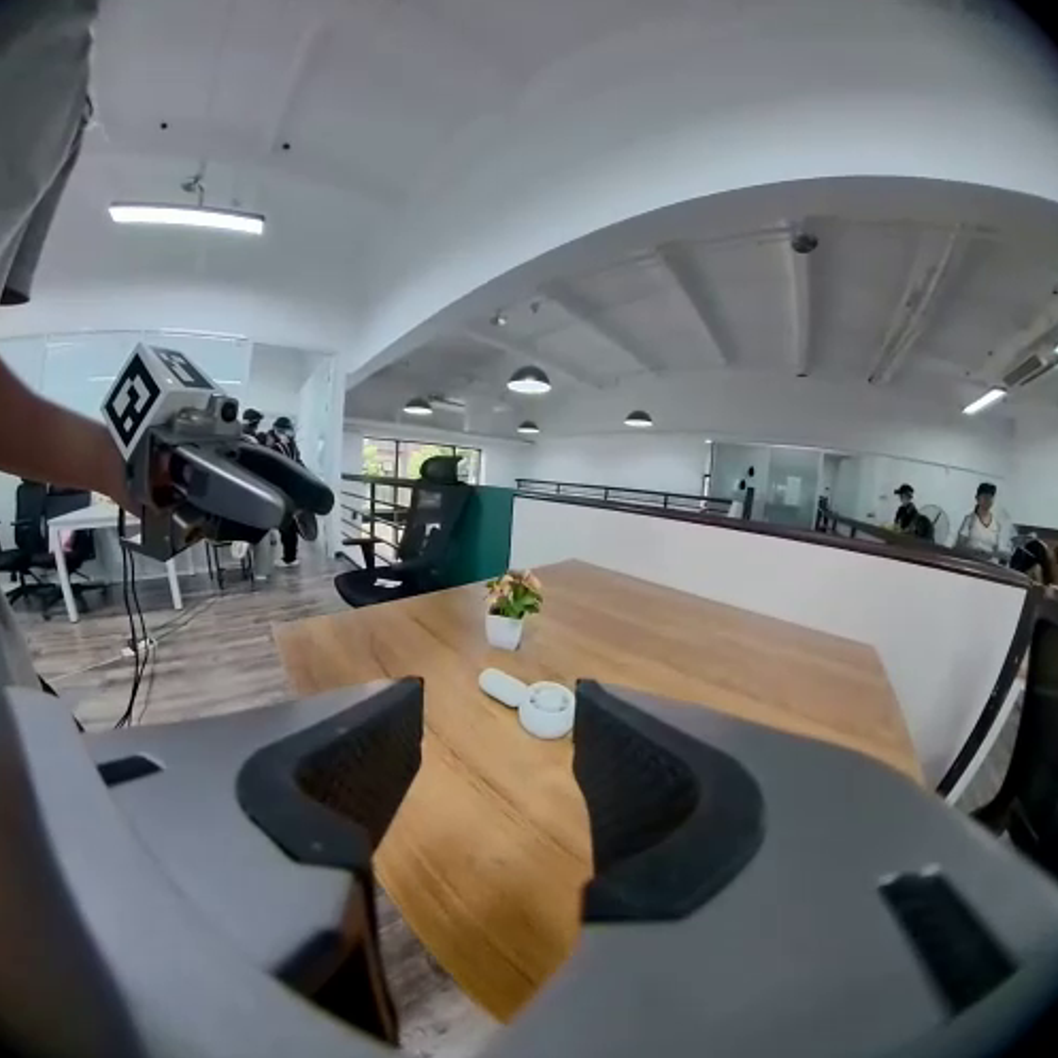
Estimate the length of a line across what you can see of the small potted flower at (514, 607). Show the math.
True size ≈ 14.0 cm
Endpoints: (514, 571), (514, 648)
Size in pixels = 648 − 571 = 77 px
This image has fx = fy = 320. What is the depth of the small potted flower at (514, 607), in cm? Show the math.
Distance = focal length × true size ÷ size in pixels = 320 × 14.0 ÷ 77 = 58.2 cm
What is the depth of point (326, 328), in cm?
283.6
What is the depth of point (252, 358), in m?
2.469
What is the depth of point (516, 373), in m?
3.557
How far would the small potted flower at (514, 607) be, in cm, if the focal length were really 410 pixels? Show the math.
Distance = focal length × true size ÷ size in pixels = 410 × 14.0 ÷ 77 = 74.5 cm
